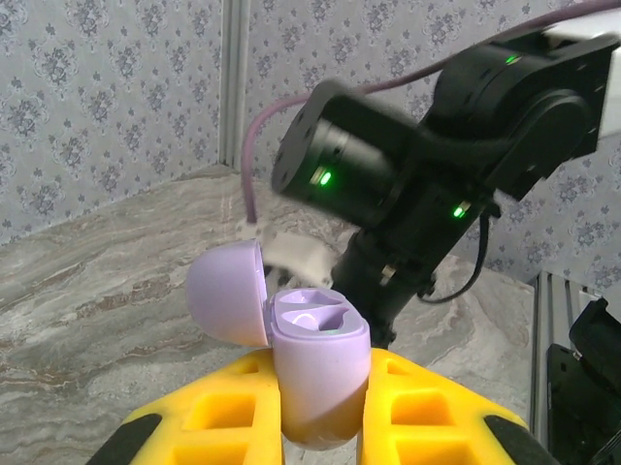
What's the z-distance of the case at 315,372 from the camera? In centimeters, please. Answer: 7.1 centimeters
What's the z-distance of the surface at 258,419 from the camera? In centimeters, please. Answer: 6.2 centimeters
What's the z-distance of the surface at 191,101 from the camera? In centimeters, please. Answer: 79.2 centimeters
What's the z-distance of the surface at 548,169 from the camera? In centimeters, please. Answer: 19.6 centimeters
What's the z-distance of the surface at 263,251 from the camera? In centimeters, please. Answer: 26.9 centimeters
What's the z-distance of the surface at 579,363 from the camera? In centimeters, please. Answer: 43.1 centimeters
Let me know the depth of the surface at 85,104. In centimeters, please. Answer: 59.9 centimeters
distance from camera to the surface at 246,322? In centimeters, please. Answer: 7.4 centimeters
